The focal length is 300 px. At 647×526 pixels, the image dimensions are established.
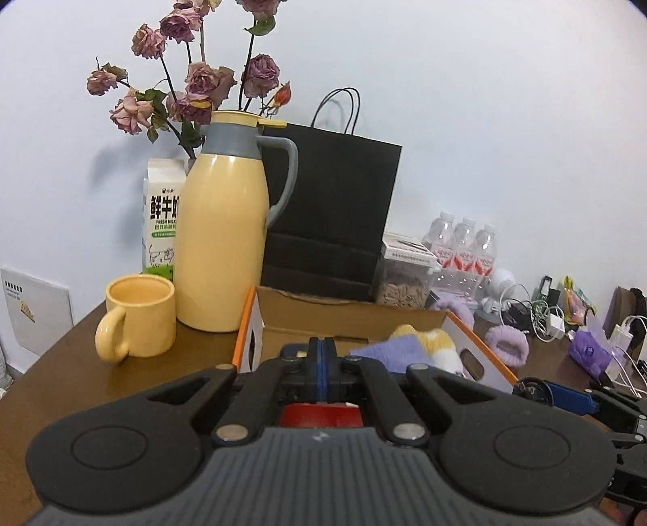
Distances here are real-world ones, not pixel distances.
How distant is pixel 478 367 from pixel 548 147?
2.132 ft

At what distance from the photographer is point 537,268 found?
709 millimetres

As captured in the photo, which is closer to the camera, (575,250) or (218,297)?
(218,297)

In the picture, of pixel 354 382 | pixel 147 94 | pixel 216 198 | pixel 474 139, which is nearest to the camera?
pixel 354 382

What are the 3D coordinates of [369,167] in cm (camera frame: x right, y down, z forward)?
(8.3, -18.0, 50.3)

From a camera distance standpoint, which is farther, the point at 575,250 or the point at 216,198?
the point at 575,250

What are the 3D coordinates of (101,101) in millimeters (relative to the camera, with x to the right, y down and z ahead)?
(-549, -420, 513)

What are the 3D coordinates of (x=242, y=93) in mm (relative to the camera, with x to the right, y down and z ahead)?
(-125, -278, 405)

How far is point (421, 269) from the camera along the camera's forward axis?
537 millimetres

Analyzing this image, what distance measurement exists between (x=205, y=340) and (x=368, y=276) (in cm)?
31.5

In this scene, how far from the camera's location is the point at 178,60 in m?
0.504

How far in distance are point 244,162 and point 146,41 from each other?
306 mm

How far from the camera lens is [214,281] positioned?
0.394 metres

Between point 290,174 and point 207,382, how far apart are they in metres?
0.340

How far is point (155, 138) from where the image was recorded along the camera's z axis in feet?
1.370

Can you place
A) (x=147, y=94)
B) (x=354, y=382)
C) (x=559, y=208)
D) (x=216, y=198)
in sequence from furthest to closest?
(x=559, y=208)
(x=147, y=94)
(x=216, y=198)
(x=354, y=382)

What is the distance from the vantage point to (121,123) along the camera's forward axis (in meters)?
0.339

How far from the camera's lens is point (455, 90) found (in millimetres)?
555

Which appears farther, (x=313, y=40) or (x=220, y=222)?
(x=313, y=40)

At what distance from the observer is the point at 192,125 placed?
457 mm

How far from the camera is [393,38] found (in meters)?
0.514

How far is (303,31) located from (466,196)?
529 millimetres

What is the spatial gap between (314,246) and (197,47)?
533 millimetres
